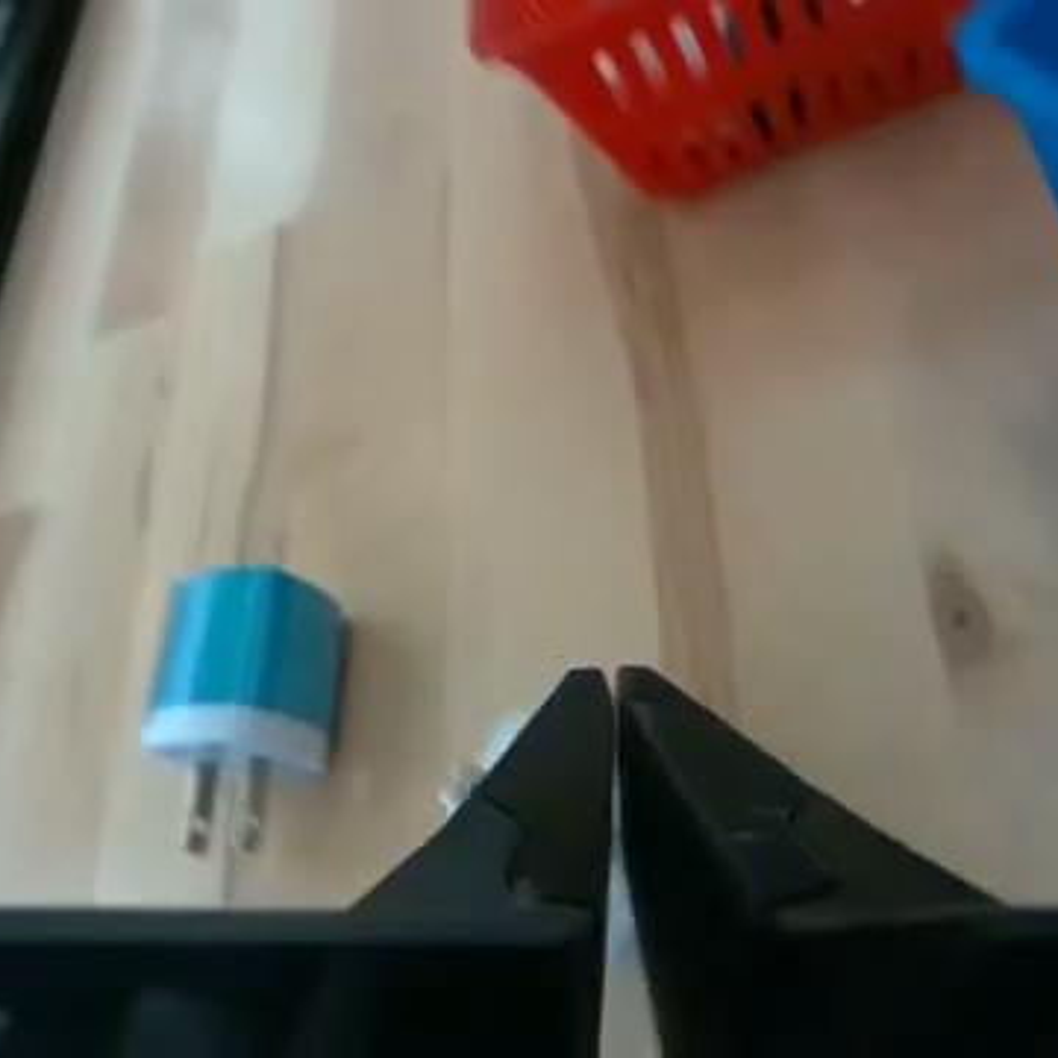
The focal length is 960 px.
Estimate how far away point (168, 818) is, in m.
0.20
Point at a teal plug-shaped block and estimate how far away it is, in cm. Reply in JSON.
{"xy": [245, 677], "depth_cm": 17.1}
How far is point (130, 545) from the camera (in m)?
0.24
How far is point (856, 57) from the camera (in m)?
0.17
